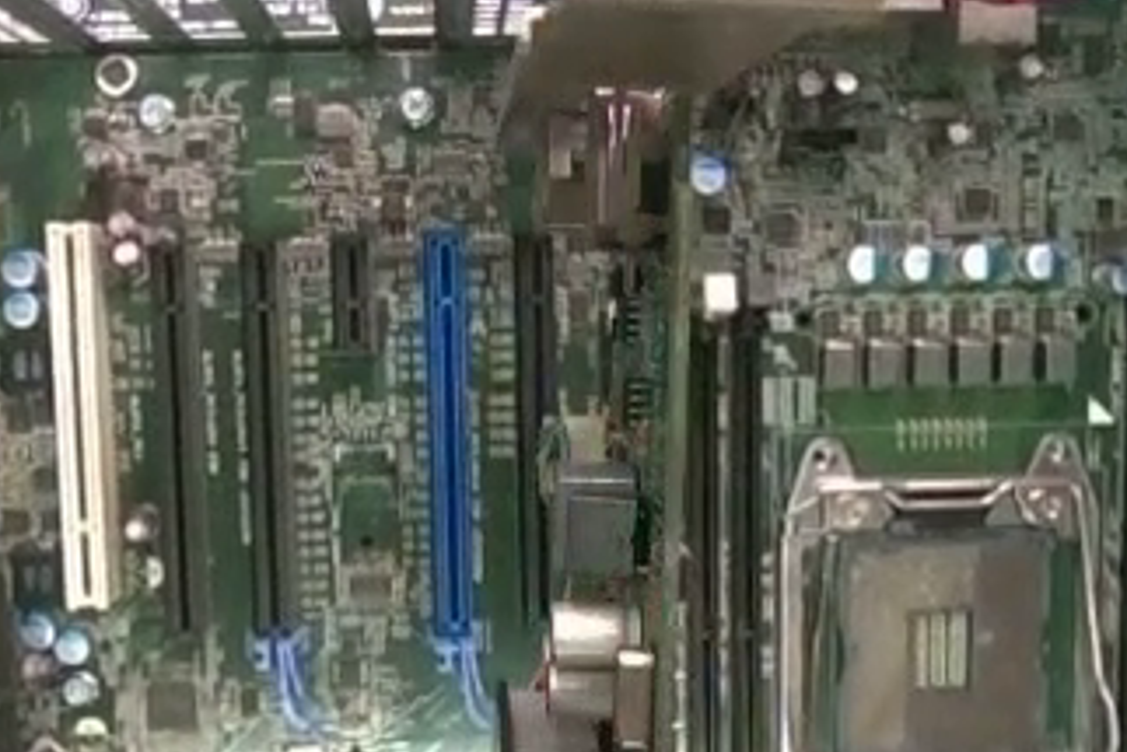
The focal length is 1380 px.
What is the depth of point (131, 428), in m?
0.315
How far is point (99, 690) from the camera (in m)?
0.320
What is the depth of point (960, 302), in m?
0.320
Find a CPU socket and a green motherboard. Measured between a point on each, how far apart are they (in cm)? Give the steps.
CPU socket: at (939, 638), depth ≈ 32.7 cm
Green motherboard: at (278, 341), depth ≈ 31.0 cm
Difference in the image plane ≈ 16.9 cm
Depth difference = 32.7 − 31.0 = 1.7 cm
Distance = √(difference in the image plane² + depth difference²) = √(16.9² + 1.7²) = 17.0 cm
